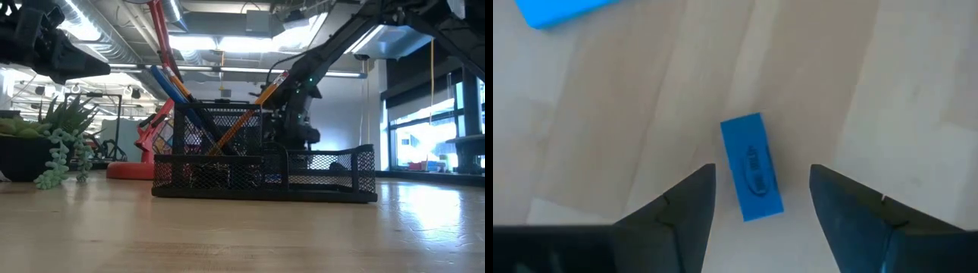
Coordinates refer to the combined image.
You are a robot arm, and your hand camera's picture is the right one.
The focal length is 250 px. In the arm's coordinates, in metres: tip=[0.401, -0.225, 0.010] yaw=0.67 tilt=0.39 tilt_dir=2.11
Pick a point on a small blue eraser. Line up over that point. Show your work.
Small blue eraser: at (752, 176)
Where the gripper would land: (754, 175)
Gap right in the picture ~ -0.001 m
Gap up in the picture ~ 0.000 m
Picture right, in the arm's axes = (cos(yaw), sin(yaw)) = (cos(0.67), sin(0.67)) = (0.784, 0.621)
Picture up, in the arm's axes = (-sin(yaw), cos(yaw)) = (-0.621, 0.784)
Move = gap right * picture right + gap up * picture up = -0.001 * (0.784, 0.621) + 0.000 * (-0.621, 0.784) = (-0.001, -0.001) m
Target = tip + move = (0.401, -0.225) + (-0.001, -0.001) = (0.400, -0.226) m
Length of the move = sqrt((-0.001)**2 + (-0.001)**2) = 0.001 m
Lined up to begin with (within 0.02 m)? 0.001 < 0.02, so yes
